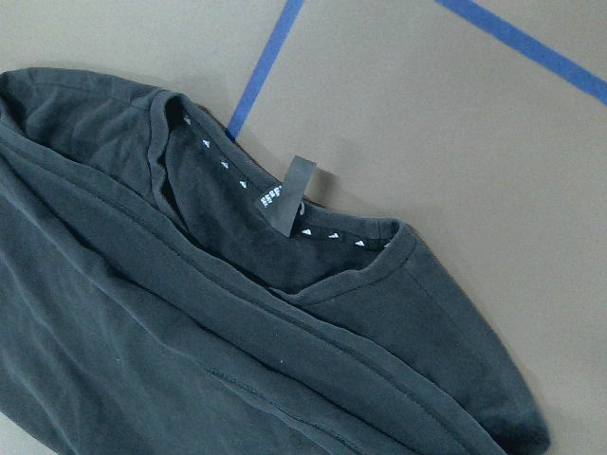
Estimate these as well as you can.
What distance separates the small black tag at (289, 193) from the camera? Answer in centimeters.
29.7
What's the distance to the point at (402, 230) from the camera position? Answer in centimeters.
28.2
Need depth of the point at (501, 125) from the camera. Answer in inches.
10.2
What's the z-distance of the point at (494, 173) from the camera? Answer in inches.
10.5
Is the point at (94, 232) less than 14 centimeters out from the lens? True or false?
false
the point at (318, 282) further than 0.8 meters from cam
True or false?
false
